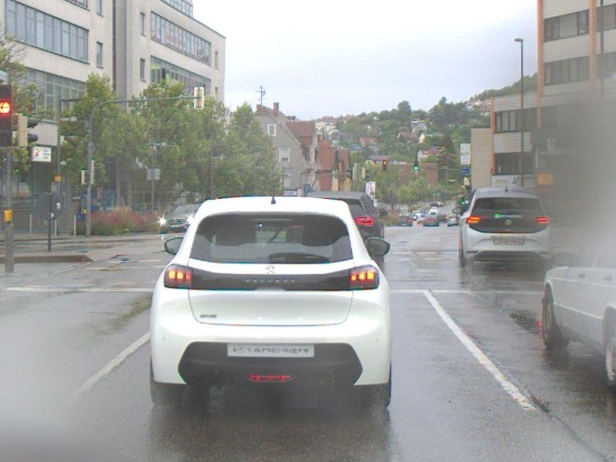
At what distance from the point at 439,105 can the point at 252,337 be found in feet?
6.10

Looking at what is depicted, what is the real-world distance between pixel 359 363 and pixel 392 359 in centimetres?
30

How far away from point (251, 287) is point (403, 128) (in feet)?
4.57

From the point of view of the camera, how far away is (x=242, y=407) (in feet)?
25.9

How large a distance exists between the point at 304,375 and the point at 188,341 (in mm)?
773

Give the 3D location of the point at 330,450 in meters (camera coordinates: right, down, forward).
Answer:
(0.14, 1.32, 7.89)

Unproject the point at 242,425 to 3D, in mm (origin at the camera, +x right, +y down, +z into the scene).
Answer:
(-421, 1177, 7882)

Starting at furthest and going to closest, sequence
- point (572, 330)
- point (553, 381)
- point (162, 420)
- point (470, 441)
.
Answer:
point (572, 330) > point (553, 381) > point (162, 420) > point (470, 441)

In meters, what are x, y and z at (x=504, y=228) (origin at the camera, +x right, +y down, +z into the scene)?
(3.70, -0.05, 23.30)

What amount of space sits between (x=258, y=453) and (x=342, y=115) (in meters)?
2.15

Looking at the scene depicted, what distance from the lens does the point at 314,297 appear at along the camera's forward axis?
7.96 m

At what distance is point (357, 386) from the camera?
26.3 feet

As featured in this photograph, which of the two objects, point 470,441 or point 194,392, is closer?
point 470,441

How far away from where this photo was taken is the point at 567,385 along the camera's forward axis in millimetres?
9624

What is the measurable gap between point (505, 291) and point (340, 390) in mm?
15732

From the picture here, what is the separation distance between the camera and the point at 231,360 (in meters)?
7.74

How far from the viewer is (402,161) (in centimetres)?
802

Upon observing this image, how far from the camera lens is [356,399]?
7.84 metres

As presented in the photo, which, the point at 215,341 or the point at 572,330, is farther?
the point at 572,330

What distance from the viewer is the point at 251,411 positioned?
25.9 ft

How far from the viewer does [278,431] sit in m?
7.92

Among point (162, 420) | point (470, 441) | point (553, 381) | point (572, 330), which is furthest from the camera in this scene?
point (572, 330)

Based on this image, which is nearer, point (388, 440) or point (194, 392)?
point (388, 440)
